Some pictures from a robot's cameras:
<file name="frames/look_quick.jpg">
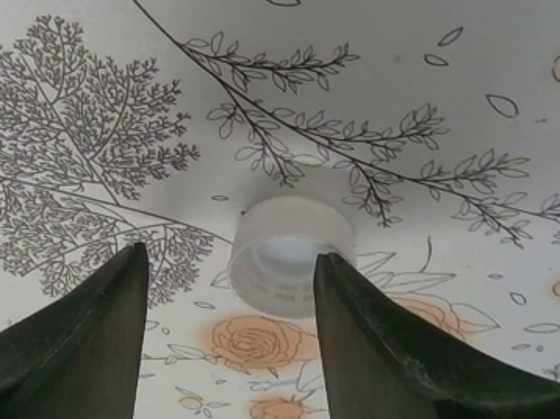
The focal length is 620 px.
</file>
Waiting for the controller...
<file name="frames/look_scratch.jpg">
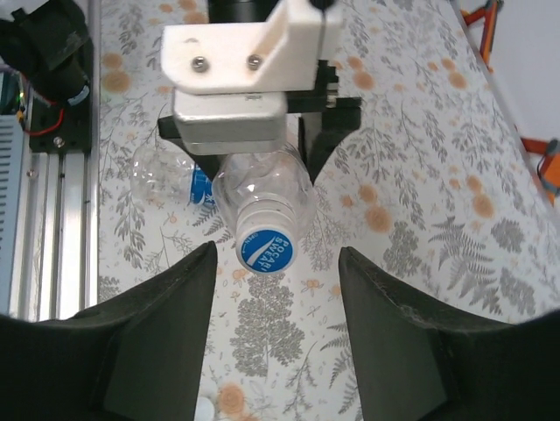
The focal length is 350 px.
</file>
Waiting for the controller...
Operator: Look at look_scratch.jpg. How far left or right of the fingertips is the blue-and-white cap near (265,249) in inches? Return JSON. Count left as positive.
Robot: {"left_in": 0.2}
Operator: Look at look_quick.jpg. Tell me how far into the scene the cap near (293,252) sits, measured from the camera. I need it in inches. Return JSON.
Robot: {"estimate_in": 6.0}
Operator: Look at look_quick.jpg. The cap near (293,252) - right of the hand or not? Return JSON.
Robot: {"estimate": true}
